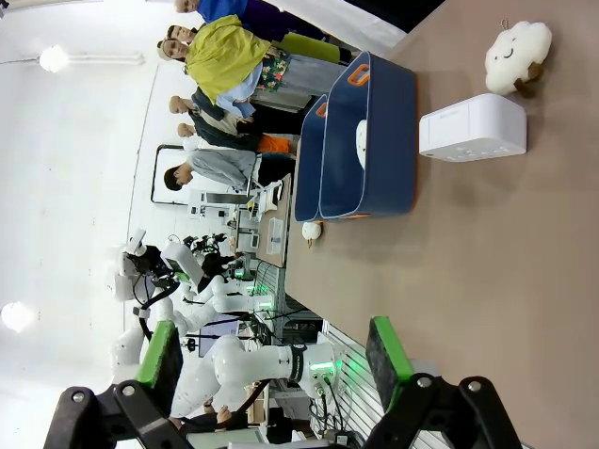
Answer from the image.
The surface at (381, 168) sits 1.6 ft from the camera.
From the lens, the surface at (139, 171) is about 15.5 ft away.
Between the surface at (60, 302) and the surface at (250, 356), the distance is 15.5 ft.
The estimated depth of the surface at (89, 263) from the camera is 14.4 ft.
